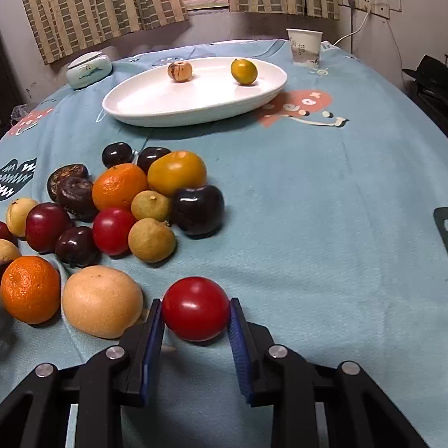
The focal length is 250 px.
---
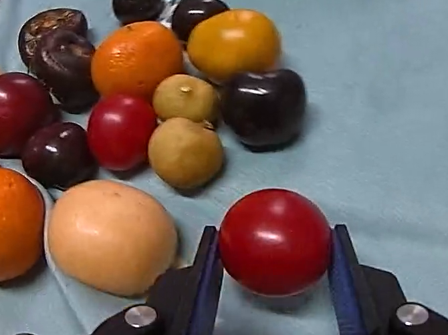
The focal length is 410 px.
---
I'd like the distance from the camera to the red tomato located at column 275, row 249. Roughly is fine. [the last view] 0.10 meters.
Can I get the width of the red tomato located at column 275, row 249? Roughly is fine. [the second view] 0.03 meters.
